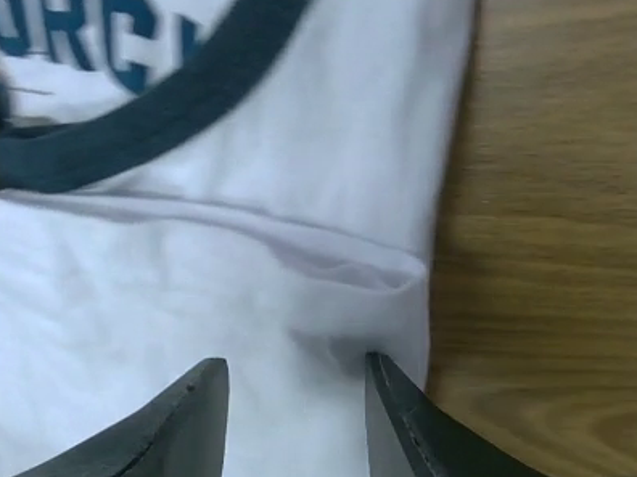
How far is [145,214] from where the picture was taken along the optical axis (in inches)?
7.21

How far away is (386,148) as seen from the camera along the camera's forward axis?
147 millimetres

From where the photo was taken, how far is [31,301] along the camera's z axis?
0.213m

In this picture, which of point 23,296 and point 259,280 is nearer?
point 259,280

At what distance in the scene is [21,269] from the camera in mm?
210

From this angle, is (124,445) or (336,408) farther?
(336,408)

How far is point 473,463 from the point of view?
0.082 m

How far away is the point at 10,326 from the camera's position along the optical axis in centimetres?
22.4

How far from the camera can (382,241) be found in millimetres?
154

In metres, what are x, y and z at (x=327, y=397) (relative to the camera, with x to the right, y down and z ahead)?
(0.002, 0.044, 0.172)

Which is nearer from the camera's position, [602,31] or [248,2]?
[602,31]

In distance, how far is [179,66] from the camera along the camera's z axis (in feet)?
0.535

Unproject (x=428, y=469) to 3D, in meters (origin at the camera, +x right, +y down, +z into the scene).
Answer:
(0.014, 0.030, 0.079)

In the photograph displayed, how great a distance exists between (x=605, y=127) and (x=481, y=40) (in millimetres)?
31

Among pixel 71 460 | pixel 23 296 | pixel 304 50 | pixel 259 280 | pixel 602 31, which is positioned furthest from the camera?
pixel 23 296

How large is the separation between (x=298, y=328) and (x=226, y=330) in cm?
2.5

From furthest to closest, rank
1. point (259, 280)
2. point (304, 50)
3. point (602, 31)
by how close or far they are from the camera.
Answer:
point (259, 280), point (304, 50), point (602, 31)

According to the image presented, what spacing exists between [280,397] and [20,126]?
0.116 m

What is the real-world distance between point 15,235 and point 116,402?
64 millimetres

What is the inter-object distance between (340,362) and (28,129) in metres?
0.119

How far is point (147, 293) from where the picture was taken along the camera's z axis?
0.189 m

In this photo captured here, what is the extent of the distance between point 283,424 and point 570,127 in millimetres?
110

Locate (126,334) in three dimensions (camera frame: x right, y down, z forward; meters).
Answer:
(-0.061, 0.030, 0.198)
